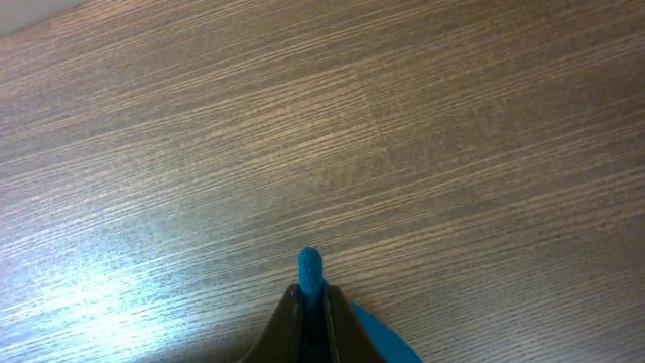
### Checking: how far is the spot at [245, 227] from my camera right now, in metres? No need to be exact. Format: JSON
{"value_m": 0.21}

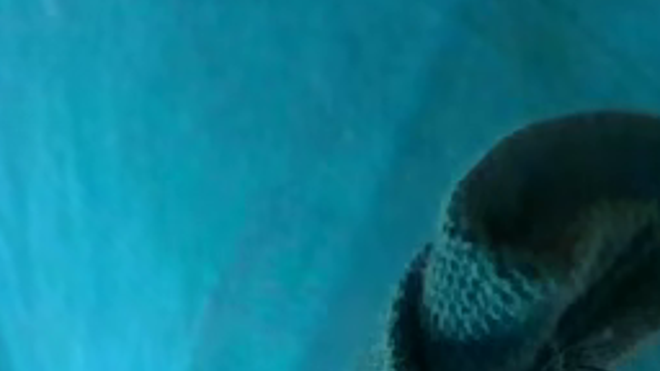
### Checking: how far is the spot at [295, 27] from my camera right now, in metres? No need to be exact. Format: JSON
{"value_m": 0.22}

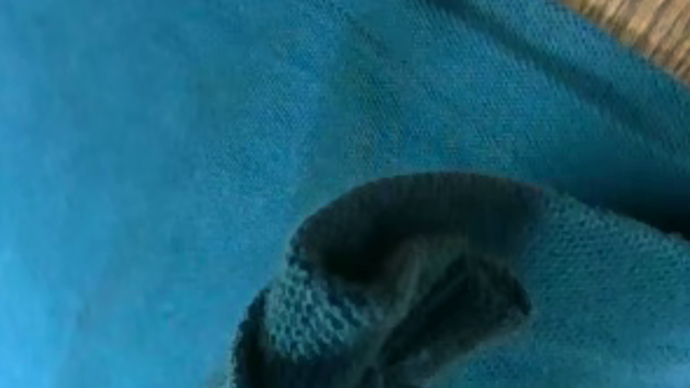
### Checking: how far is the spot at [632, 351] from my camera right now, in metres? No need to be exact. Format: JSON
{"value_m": 0.15}

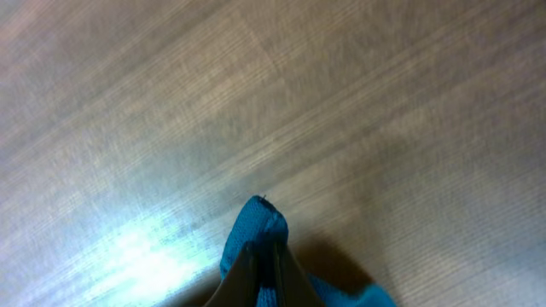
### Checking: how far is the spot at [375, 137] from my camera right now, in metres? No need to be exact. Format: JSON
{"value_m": 0.15}

